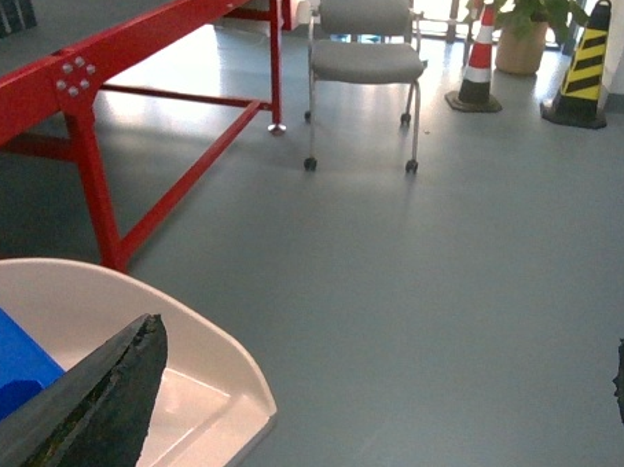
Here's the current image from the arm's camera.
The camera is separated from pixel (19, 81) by 40.6 in.
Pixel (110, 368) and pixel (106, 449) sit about 0.5 in from each other.
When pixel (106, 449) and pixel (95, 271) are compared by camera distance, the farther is pixel (95, 271).
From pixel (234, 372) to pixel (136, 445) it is 7.5 in.
